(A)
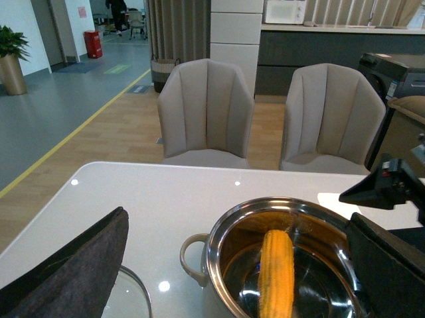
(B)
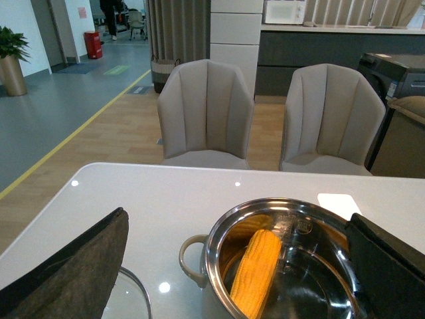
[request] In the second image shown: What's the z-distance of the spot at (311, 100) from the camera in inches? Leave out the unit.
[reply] 52.8
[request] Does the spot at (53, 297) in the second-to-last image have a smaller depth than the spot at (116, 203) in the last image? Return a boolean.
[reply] True
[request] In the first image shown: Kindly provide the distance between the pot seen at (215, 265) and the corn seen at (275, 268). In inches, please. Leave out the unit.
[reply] 3.0
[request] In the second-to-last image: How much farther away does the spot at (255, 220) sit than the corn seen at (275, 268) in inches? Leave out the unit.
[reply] 3.6
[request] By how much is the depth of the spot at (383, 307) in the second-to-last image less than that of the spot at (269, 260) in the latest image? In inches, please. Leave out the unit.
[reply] 12.5
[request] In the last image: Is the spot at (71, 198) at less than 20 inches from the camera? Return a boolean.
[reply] False
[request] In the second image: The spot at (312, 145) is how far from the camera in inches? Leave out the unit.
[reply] 57.6
